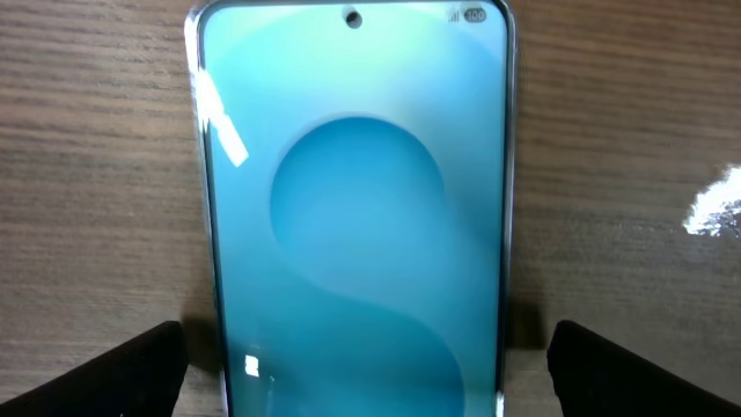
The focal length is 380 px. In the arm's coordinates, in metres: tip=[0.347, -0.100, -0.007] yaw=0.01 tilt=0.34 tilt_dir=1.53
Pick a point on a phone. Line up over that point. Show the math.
Phone: pixel (353, 93)
Going straight down, the gripper lands at: (367, 340)
Error right in the image ≈ -0.004 m
Error up in the image ≈ 0.061 m
Image right, in the arm's axes = (cos(yaw), sin(yaw)) = (cos(0.01), sin(0.01)) = (1.000, 0.010)
Image up, in the arm's axes = (-sin(yaw), cos(yaw)) = (-0.010, 1.000)
Move = error right * image right + error up * image up = -0.004 * (1.000, 0.010) + 0.061 * (-0.010, 1.000) = (-0.005, 0.061) m
Goal = tip + move = (0.347, -0.100) + (-0.005, 0.061) = (0.342, -0.039) m
Length of the move = sqrt((-0.005)^2 + 0.061^2) = 0.061 m
Lined up before moving (within 0.02 m)? 0.061 >= 0.02, so no
